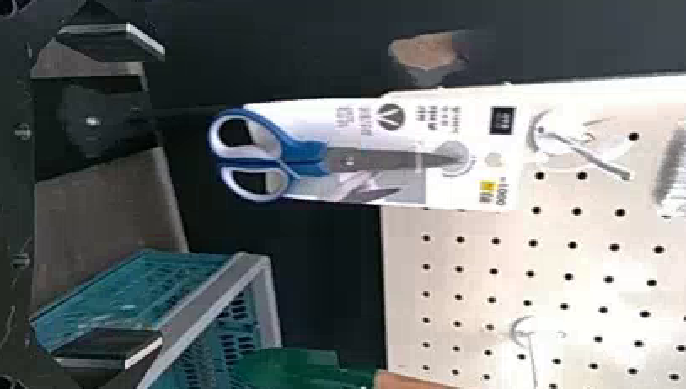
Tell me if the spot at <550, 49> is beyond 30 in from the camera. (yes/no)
No.
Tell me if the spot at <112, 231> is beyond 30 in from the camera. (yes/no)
No.
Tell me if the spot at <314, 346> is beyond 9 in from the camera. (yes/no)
Yes.
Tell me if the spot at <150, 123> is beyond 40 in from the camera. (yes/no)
No.
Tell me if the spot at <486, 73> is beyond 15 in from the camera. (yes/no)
No.
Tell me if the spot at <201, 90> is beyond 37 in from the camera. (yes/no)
No.
